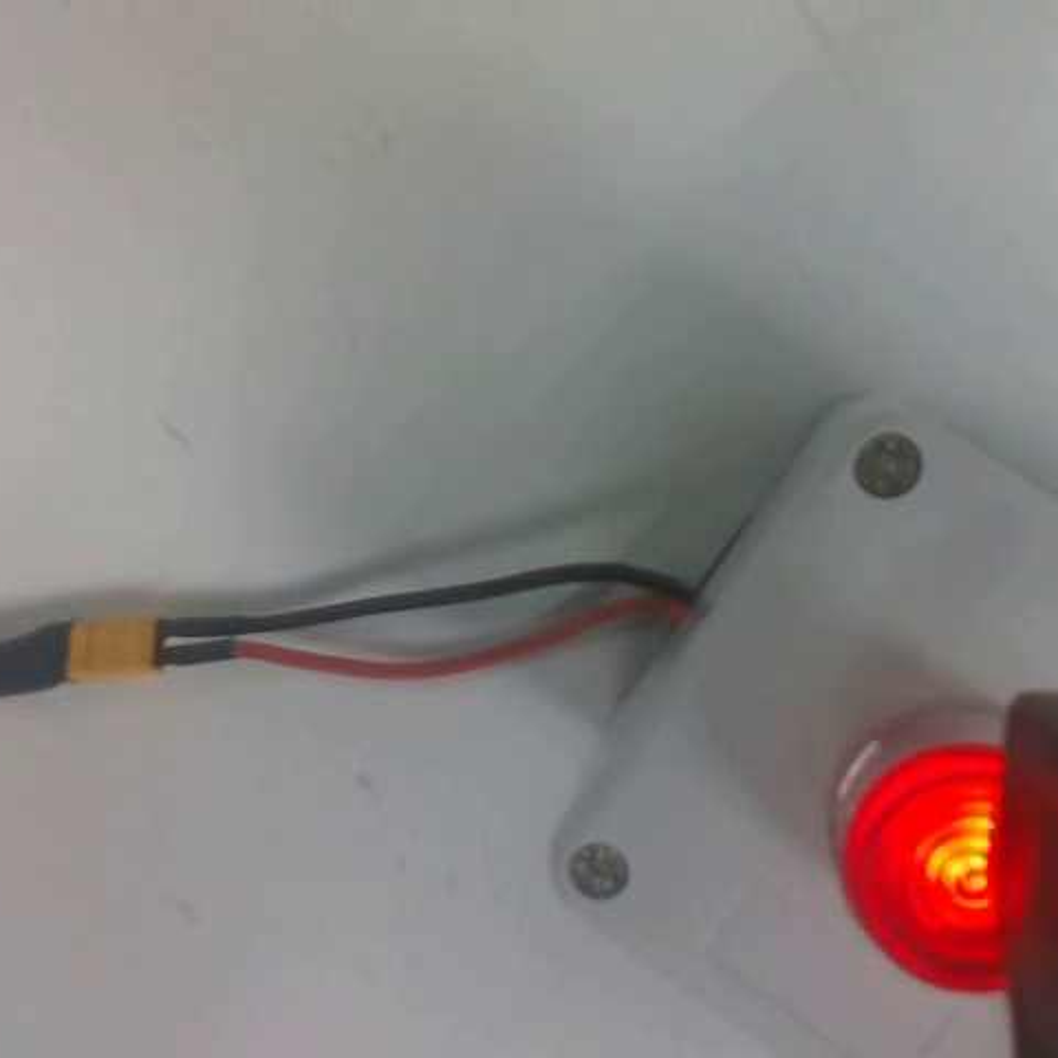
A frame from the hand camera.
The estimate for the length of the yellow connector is 1.5 centimeters.
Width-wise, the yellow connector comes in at 1.0 centimeters.
